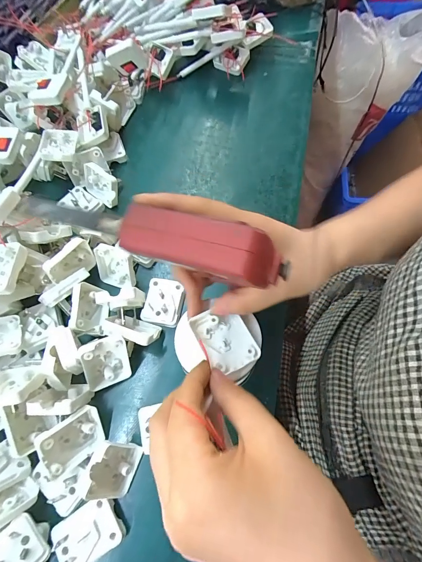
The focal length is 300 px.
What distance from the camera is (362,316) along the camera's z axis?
33.1 centimetres

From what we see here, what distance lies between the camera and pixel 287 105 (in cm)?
42.6

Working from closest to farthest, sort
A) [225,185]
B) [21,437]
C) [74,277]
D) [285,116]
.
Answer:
[21,437]
[74,277]
[225,185]
[285,116]

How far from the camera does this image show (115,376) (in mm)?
280

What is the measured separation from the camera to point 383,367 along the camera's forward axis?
184 mm

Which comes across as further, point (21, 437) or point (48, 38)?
point (48, 38)

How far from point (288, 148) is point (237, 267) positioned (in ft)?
1.012

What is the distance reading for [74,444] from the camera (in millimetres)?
251

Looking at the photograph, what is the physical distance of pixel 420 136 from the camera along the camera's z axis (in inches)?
41.80

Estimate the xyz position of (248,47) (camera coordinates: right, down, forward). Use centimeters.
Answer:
(5.7, -34.9, 44.7)

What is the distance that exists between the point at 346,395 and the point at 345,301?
5.09 inches

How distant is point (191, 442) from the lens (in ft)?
0.449

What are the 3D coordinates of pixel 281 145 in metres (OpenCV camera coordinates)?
(0.094, -0.180, 0.396)

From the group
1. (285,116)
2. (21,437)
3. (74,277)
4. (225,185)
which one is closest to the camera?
(21,437)

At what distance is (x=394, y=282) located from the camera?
204mm

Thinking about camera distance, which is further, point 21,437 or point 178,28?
point 178,28

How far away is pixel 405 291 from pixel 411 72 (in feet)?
2.910

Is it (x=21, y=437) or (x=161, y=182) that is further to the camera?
(x=161, y=182)

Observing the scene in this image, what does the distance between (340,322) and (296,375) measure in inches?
3.21

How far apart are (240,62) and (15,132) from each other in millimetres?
329

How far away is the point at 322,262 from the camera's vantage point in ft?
0.729

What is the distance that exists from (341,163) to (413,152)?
403mm

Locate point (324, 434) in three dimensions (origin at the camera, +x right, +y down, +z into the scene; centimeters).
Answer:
(11.0, 15.0, 29.2)
